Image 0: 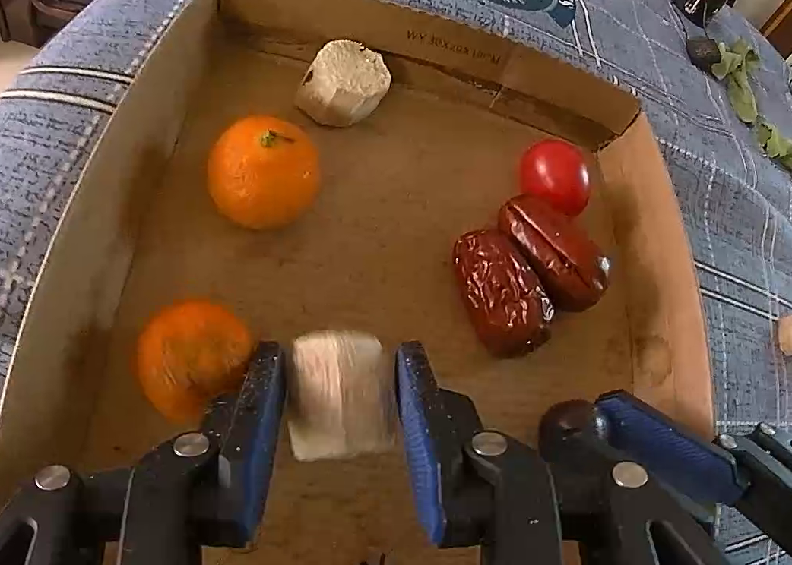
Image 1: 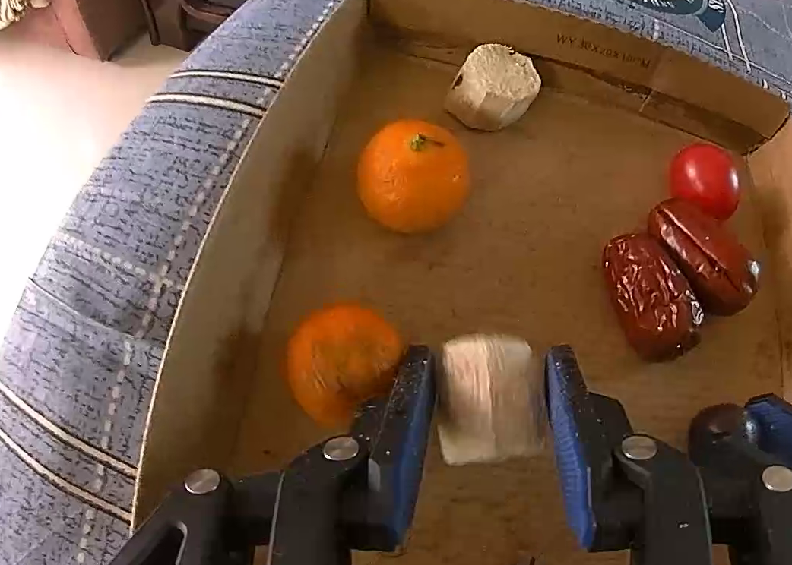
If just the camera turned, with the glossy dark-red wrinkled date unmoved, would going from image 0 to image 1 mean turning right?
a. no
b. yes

a

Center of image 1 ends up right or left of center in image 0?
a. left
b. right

a

